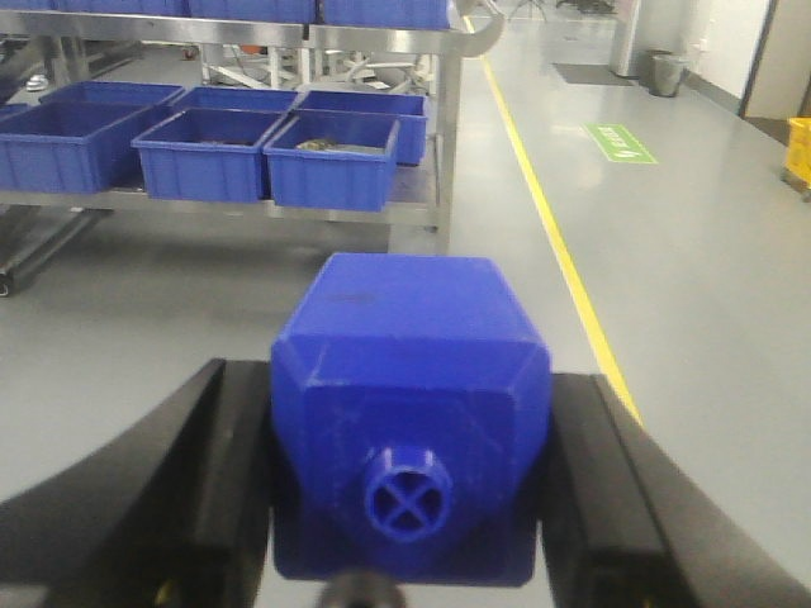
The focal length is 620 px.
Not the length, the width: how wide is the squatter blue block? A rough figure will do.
I'd say 4 cm.

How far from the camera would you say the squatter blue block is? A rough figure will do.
9 cm, roughly.

